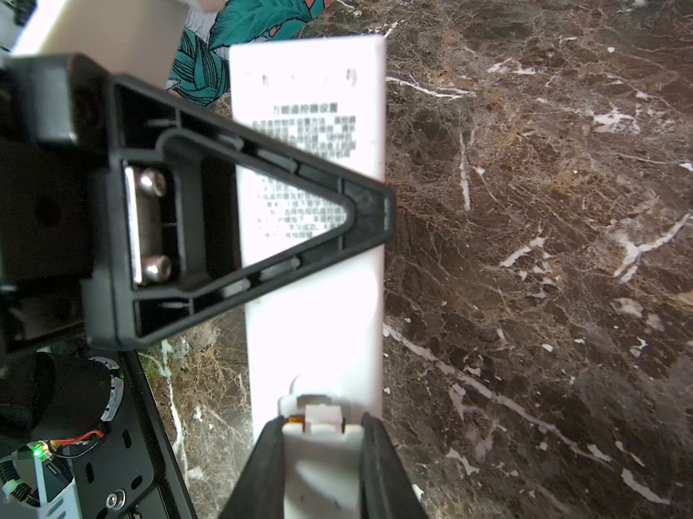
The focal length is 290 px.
camera-to-spot at [312, 223] distance	9.1 centimeters
the spot at [490, 326] z-depth	22.9 centimeters
the spot at [175, 242] range from camera	8.0 centimeters
camera-to-spot at [519, 305] distance	23.2 centimeters
the spot at [603, 332] z-depth	21.5 centimeters
